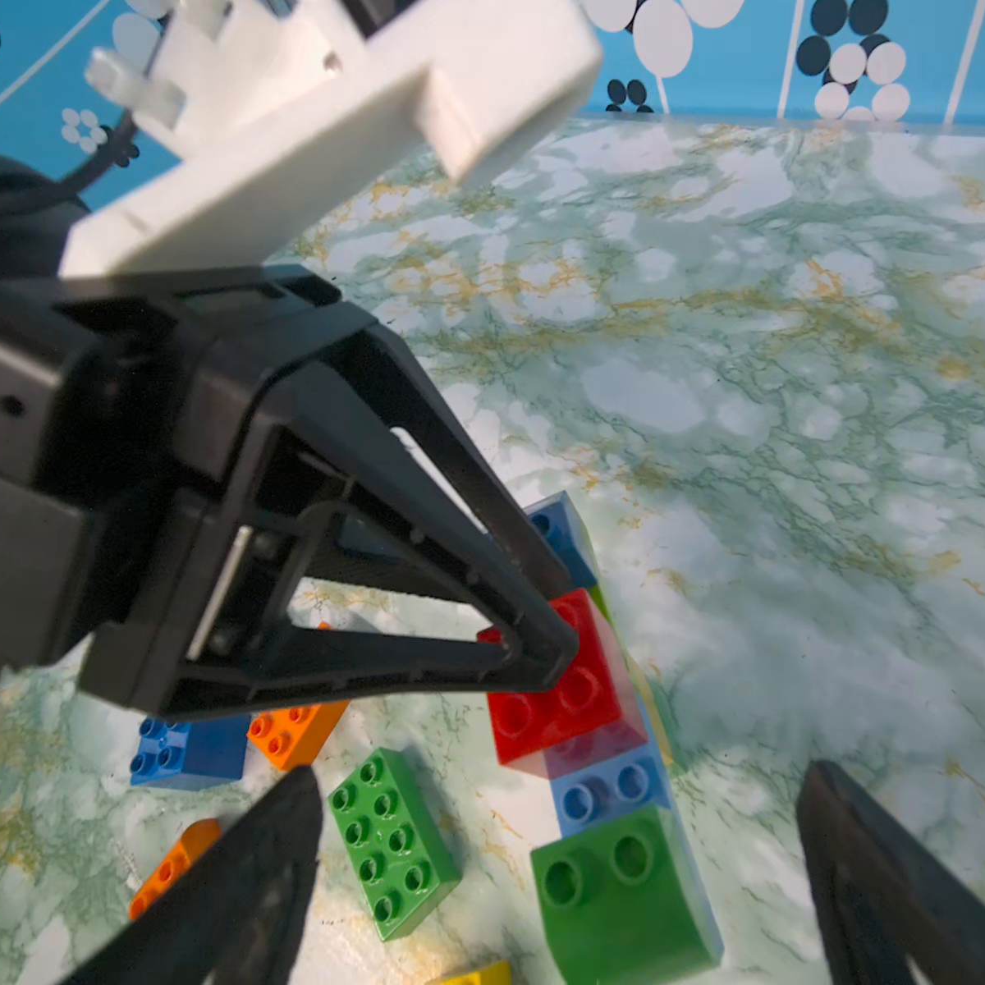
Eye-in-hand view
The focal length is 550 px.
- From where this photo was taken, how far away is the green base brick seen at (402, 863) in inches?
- Looks like 9.1 in.
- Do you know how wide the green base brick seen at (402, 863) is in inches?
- Roughly 1.5 in.
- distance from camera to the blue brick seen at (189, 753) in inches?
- 10.6 in or so.
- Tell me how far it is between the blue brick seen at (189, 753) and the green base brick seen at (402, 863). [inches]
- It comes to 4.9 in.
